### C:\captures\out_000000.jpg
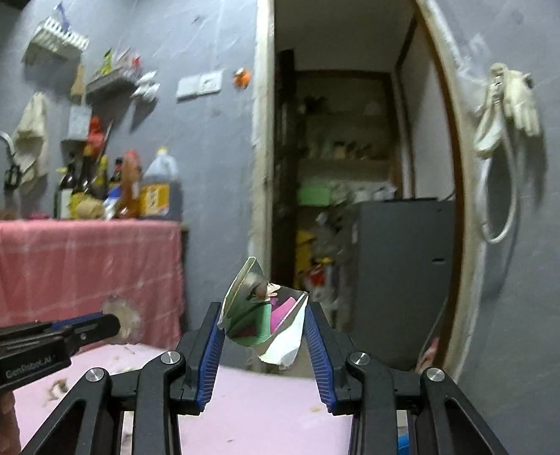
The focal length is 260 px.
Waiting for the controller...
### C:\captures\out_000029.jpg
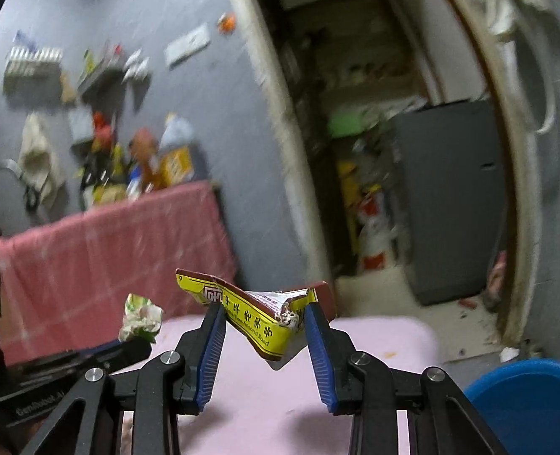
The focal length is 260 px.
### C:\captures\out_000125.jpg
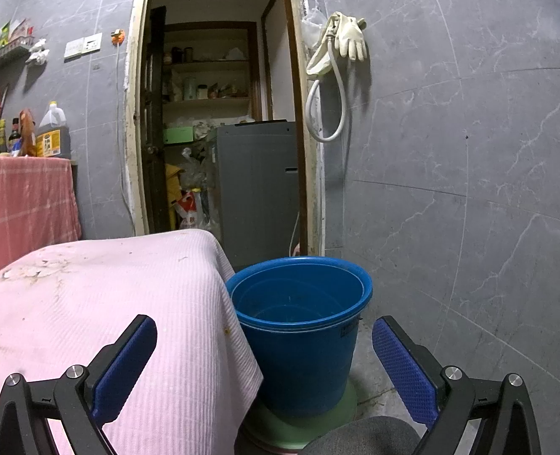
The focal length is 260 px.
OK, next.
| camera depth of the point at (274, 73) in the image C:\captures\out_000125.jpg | 180.9cm |
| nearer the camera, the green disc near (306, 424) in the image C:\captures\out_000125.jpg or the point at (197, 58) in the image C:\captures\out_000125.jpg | The green disc near (306, 424) in the image C:\captures\out_000125.jpg |
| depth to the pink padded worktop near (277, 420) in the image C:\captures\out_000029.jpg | 19.2cm |
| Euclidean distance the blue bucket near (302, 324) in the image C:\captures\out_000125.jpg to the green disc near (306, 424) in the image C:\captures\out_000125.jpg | 32.5cm |
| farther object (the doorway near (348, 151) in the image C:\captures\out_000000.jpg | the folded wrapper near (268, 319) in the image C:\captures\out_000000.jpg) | The doorway |
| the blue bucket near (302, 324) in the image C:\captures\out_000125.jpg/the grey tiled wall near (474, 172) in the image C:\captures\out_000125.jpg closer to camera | The blue bucket |
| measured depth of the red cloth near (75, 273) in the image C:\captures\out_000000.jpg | 35.9cm |
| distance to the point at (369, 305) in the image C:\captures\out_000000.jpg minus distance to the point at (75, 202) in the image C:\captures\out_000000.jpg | 43.7cm |
